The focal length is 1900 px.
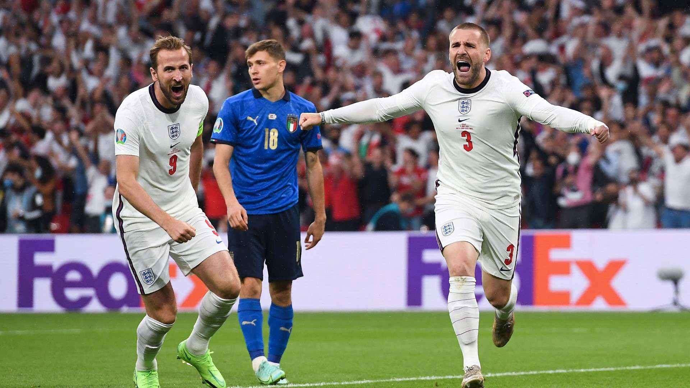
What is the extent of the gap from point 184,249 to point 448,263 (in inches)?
71.2

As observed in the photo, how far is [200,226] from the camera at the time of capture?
13164mm

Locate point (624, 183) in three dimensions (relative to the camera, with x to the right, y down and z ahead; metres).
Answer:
(4.32, -0.16, 29.30)

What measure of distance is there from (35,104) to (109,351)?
1755 cm

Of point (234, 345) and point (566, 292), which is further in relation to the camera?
point (566, 292)

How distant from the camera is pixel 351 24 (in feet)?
122

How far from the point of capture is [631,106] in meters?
31.3

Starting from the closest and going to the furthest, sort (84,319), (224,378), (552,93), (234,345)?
(224,378), (234,345), (84,319), (552,93)

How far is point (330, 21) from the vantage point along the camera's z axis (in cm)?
3722

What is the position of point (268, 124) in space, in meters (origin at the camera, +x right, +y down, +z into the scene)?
(-0.60, -0.55, 14.97)

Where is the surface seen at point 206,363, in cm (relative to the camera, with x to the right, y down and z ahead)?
(-99, 121, 1354)

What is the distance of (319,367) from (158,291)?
3.62m

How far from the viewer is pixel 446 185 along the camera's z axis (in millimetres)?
13664

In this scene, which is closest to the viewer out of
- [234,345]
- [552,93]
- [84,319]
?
[234,345]

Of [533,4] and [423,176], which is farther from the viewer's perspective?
[533,4]

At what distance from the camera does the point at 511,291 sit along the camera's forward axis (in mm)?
14781

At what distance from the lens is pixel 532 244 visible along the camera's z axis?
91.7 feet

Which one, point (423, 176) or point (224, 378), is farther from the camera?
point (423, 176)

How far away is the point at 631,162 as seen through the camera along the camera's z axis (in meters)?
29.8

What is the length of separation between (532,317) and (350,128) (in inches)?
304

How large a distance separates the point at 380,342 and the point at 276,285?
220 inches

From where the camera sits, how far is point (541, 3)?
119ft

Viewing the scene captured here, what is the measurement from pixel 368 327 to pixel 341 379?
9.80m
